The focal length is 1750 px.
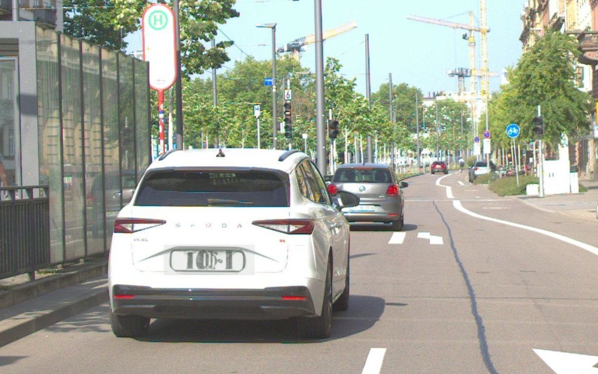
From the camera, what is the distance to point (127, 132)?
2323 cm

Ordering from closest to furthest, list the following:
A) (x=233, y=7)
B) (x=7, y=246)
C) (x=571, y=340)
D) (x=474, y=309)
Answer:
(x=571, y=340) → (x=7, y=246) → (x=474, y=309) → (x=233, y=7)

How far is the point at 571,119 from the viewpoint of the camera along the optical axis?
76.8m

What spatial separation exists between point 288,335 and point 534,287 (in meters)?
8.15

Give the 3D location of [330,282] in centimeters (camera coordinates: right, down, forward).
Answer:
(25, 74, 1362)

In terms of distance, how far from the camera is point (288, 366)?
12967 millimetres

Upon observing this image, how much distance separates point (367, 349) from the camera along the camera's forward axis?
14.0 metres

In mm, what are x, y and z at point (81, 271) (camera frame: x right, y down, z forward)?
(-2401, 925, 19411)

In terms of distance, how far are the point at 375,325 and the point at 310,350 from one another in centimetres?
221

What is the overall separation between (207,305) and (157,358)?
1.98 ft

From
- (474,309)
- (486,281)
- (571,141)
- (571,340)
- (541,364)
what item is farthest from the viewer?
(571,141)

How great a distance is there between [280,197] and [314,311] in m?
0.90

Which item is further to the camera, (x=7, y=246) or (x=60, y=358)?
(x=7, y=246)

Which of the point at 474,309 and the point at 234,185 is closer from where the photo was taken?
the point at 234,185

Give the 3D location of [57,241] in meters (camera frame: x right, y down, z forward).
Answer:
(-2.51, 0.56, 18.28)

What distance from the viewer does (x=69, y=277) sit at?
1851 cm

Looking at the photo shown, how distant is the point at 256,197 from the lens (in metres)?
13.5

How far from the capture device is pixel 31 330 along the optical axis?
14681 millimetres

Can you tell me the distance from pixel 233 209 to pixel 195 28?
59.1 feet

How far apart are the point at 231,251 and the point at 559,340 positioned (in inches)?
129

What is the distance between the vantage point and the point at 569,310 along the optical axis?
17.8m

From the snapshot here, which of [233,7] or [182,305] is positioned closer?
[182,305]

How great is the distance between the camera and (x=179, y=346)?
1423cm
